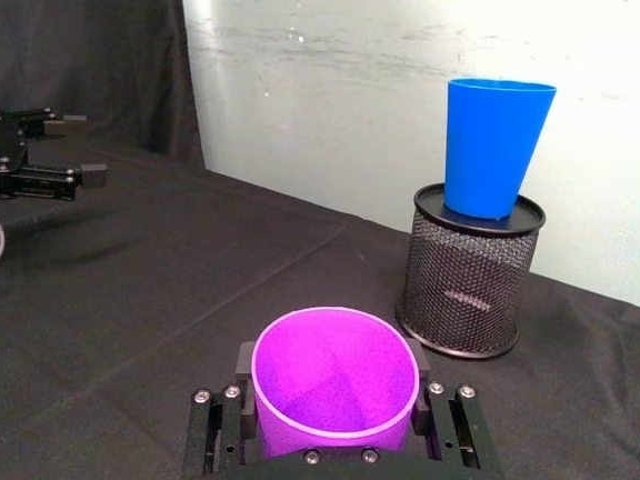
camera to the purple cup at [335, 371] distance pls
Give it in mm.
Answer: Approximately 166 mm.
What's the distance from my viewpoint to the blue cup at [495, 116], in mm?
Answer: Approximately 250 mm.
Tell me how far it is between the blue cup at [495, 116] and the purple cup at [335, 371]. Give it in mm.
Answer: Approximately 175 mm.
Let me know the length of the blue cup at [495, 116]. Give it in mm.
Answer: Approximately 93 mm.
